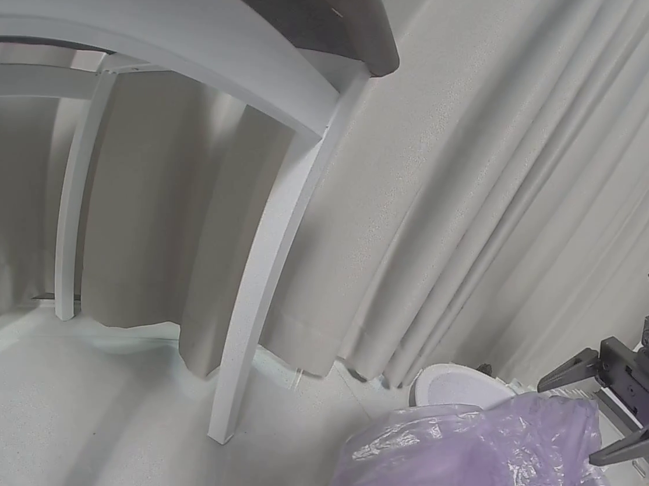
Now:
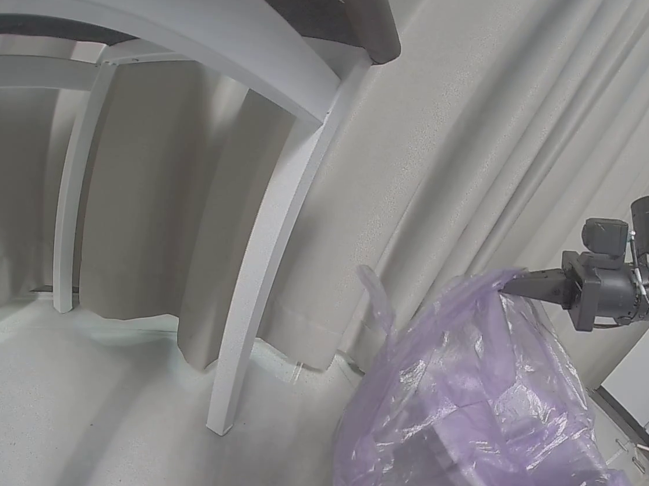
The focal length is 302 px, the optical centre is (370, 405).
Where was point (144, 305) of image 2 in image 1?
[146, 312]
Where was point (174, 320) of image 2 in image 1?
[176, 328]
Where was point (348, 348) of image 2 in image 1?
[348, 354]
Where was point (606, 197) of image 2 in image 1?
[606, 202]
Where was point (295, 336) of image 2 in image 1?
[295, 343]
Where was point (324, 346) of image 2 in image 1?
[324, 352]
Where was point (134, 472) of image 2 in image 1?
[137, 479]
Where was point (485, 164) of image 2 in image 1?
[484, 171]
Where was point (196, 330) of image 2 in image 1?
[198, 338]
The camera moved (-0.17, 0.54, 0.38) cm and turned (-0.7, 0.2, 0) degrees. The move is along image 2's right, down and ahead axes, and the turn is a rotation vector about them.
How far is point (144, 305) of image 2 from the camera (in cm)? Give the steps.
In image 1: (146, 312)
Lens distortion: too large to triangulate
Estimated depth ≈ 38.9 cm
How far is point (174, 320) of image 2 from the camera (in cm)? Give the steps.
In image 1: (176, 328)
Lens distortion: too large to triangulate
Estimated depth ≈ 45.4 cm
